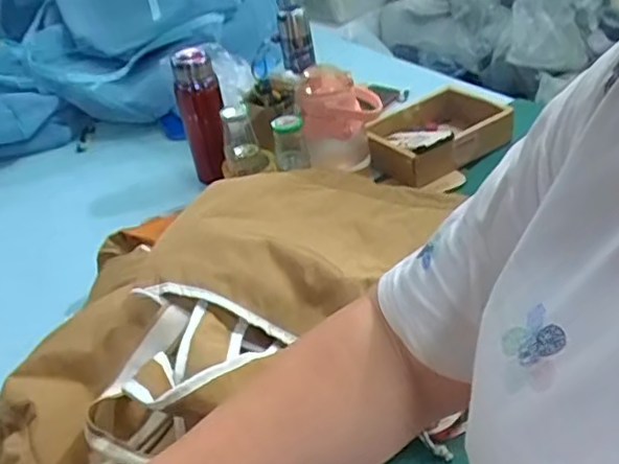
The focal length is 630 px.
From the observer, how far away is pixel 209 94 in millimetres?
1126

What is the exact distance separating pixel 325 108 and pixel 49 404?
1.990 ft

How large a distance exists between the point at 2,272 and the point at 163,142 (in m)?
0.417

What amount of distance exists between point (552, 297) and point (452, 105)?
42.63 inches

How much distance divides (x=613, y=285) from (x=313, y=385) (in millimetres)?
185

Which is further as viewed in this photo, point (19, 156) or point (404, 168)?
point (19, 156)

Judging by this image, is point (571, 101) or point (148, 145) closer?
point (571, 101)

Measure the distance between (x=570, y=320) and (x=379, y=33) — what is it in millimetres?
2610

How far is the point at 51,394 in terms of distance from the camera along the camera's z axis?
0.668 meters

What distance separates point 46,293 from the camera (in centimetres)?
132.7

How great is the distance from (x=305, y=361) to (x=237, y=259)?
1.098 feet

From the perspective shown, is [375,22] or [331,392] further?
[375,22]

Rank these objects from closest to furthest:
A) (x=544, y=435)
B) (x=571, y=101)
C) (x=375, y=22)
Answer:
(x=544, y=435)
(x=571, y=101)
(x=375, y=22)

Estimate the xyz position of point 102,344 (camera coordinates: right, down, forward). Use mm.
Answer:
(-230, 125, 704)

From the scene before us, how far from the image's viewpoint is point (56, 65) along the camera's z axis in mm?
1364

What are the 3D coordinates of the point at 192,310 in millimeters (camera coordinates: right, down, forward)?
(-123, 83, 668)

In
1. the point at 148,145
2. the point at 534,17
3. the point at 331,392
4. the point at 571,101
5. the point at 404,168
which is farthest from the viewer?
the point at 534,17

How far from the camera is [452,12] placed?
7.958 ft

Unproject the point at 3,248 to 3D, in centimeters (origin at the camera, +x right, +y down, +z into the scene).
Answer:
(-61.2, 3.2, 126.5)

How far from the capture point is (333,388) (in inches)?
14.51

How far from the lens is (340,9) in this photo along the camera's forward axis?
8.577 ft

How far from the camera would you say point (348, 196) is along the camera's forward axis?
89.4 centimetres

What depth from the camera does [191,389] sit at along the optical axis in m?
0.532
